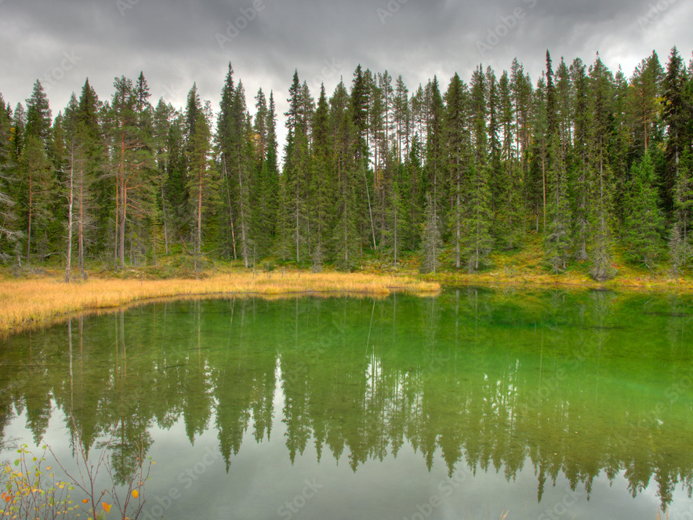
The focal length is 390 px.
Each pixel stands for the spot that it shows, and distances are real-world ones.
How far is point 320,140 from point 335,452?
167ft

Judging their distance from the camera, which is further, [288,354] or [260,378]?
[288,354]

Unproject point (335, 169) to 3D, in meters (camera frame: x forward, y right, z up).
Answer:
(54.14, -1.59, 12.54)

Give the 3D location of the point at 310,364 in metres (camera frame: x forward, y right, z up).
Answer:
(13.98, -1.28, -3.71)

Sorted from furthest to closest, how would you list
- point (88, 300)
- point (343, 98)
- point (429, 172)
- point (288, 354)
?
point (343, 98), point (429, 172), point (88, 300), point (288, 354)

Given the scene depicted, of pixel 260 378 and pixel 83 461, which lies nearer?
pixel 83 461

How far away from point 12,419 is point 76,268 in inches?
1558

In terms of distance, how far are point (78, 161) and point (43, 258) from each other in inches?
790

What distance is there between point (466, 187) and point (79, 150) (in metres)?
39.6

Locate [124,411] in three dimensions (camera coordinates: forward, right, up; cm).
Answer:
(935, -534, -363)

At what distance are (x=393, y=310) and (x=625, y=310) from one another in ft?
49.7

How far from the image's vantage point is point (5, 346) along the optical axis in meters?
14.8

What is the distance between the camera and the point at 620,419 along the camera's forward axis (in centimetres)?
949

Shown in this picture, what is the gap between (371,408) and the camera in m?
10.1

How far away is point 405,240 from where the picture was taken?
54.9 metres

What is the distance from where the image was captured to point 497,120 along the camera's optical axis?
55.6 metres

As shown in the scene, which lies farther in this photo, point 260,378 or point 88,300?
point 88,300

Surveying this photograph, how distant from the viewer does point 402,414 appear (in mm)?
9701

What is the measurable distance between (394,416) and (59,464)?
681 cm

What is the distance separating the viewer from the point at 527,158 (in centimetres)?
5999

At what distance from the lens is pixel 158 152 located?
4814 cm

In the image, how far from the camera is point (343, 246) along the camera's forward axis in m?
48.7

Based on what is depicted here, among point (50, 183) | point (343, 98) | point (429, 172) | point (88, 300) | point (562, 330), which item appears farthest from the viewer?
point (343, 98)
